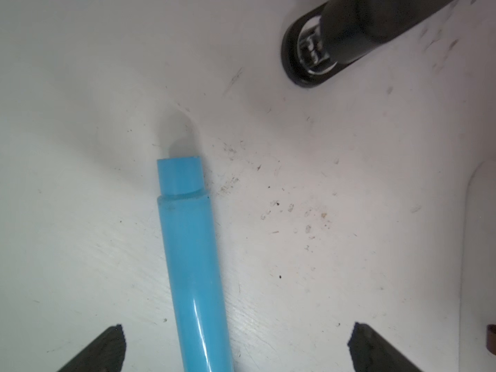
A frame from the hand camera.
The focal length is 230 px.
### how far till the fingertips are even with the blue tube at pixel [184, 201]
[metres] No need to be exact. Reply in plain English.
The forward offset of the blue tube at pixel [184, 201] from the gripper's fingertips along the gripper's pointing direction is 0.05 metres.

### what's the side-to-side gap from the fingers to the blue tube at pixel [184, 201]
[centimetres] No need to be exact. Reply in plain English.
The left/right gap between the gripper fingers and the blue tube at pixel [184, 201] measures 3 centimetres to the left.

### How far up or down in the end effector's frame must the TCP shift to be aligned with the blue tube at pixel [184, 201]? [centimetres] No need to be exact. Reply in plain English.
The up/down move of the end effector in its own frame that lines it up with the blue tube at pixel [184, 201] is 3 centimetres up.

